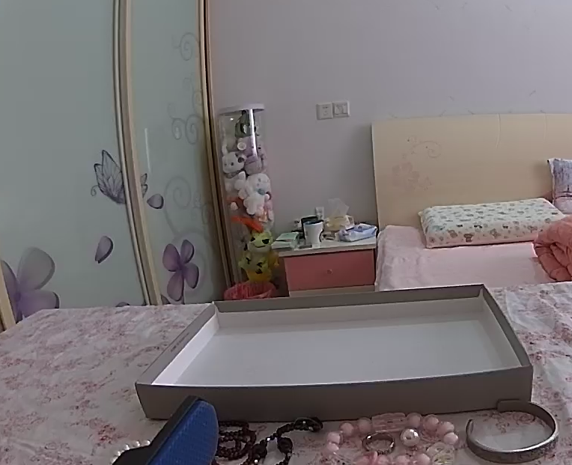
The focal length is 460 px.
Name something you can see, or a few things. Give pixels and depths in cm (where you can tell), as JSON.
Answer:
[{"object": "bed", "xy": [561, 234], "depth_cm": 126.2}, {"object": "chunky pink bead bracelet", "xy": [392, 439]}, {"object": "shallow grey box", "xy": [335, 394], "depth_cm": 32.3}, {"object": "wide silver cuff", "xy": [512, 431], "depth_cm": 27.1}]

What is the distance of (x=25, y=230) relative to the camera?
1.19 meters

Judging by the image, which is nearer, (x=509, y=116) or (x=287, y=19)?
(x=509, y=116)

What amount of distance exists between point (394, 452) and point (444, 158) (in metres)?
2.15

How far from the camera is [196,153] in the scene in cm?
235.7

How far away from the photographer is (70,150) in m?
1.42

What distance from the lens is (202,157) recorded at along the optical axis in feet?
8.02

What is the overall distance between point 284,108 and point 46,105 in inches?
55.42

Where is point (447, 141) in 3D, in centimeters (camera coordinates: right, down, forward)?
(80.3, -47.6, 222.1)

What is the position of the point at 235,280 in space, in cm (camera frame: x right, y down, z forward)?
(-29.6, 26.9, 265.6)

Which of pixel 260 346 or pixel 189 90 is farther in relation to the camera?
pixel 189 90

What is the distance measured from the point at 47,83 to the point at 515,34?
219.7 cm

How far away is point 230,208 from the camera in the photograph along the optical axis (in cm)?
245.0

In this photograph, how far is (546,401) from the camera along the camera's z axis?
0.967 feet

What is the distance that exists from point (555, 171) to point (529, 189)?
0.574 ft

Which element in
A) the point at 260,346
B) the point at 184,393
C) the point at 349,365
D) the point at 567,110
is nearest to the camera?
the point at 184,393

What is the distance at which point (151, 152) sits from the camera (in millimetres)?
1915

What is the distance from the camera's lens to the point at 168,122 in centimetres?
207.1
